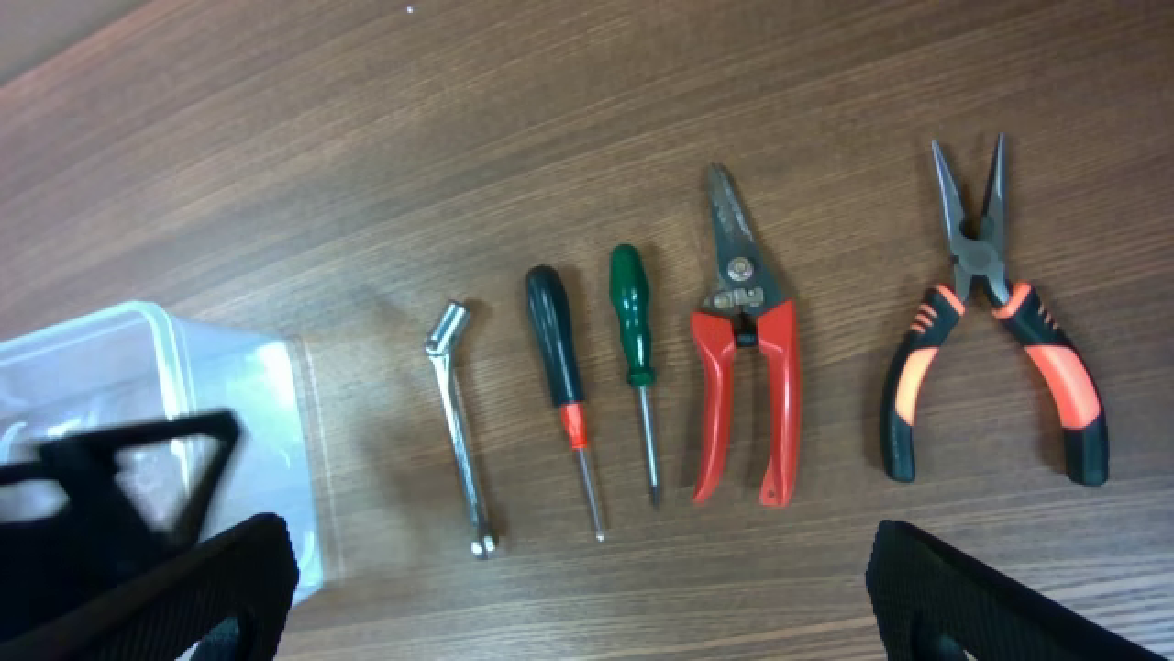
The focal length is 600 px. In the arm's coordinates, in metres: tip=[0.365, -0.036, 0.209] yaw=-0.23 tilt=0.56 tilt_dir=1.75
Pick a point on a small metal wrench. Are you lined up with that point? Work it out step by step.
Small metal wrench: at (450, 327)
Where the gripper would land: (688, 431)
Error right in the picture ≈ -0.131 m
Error up in the picture ≈ 0.056 m
Picture right, in the arm's axes = (cos(yaw), sin(yaw)) = (cos(-0.23), sin(-0.23)) = (0.974, -0.228)
Picture up, in the arm's axes = (-sin(yaw), cos(yaw)) = (0.228, 0.974)
Move = error right * picture right + error up * picture up = -0.131 * (0.974, -0.228) + 0.056 * (0.228, 0.974) = (-0.115, 0.084) m
New position = tip + move = (0.365, -0.036) + (-0.115, 0.084) = (0.250, 0.048) m
Length of the move = sqrt((-0.115)^2 + 0.084^2) = 0.142 m
Lined up (within 0.02 m)? 0.142 >= 0.02, so no
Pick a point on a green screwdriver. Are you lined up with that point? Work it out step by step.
Green screwdriver: at (630, 283)
Where the gripper would land: (688, 431)
Error right in the picture ≈ -0.027 m
Error up in the picture ≈ 0.077 m
Picture right, in the arm's axes = (cos(yaw), sin(yaw)) = (cos(-0.23), sin(-0.23)) = (0.974, -0.228)
Picture up, in the arm's axes = (-sin(yaw), cos(yaw)) = (0.228, 0.974)
Move = error right * picture right + error up * picture up = -0.027 * (0.974, -0.228) + 0.077 * (0.228, 0.974) = (-0.009, 0.081) m
New position = tip + move = (0.365, -0.036) + (-0.009, 0.081) = (0.356, 0.045) m
Length of the move = sqrt((-0.009)^2 + 0.081^2) = 0.081 m
Lined up (within 0.02 m)? 0.081 >= 0.02, so no
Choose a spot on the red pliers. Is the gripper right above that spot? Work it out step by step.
Red pliers: at (743, 318)
Where the gripper would land: (688, 431)
Error right in the picture ≈ 0.029 m
Error up in the picture ≈ 0.058 m
Picture right, in the arm's axes = (cos(yaw), sin(yaw)) = (cos(-0.23), sin(-0.23)) = (0.974, -0.228)
Picture up, in the arm's axes = (-sin(yaw), cos(yaw)) = (0.228, 0.974)
Move = error right * picture right + error up * picture up = 0.029 * (0.974, -0.228) + 0.058 * (0.228, 0.974) = (0.041, 0.050) m
New position = tip + move = (0.365, -0.036) + (0.041, 0.050) = (0.406, 0.014) m
Length of the move = sqrt(0.041^2 + 0.050^2) = 0.065 m
Lined up (within 0.02 m)? 0.065 >= 0.02, so no
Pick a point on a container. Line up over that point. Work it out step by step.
Container: at (213, 360)
Where the gripper would land: (688, 431)
Error right in the picture ≈ -0.244 m
Error up in the picture ≈ 0.035 m
Picture right, in the arm's axes = (cos(yaw), sin(yaw)) = (cos(-0.23), sin(-0.23)) = (0.974, -0.228)
Picture up, in the arm's axes = (-sin(yaw), cos(yaw)) = (0.228, 0.974)
Move = error right * picture right + error up * picture up = -0.244 * (0.974, -0.228) + 0.035 * (0.228, 0.974) = (-0.230, 0.090) m
New position = tip + move = (0.365, -0.036) + (-0.230, 0.090) = (0.135, 0.054) m
Length of the move = sqrt((-0.230)^2 + 0.090^2) = 0.247 m
Lined up already (within 0.02 m)? 0.247 >= 0.02, so no
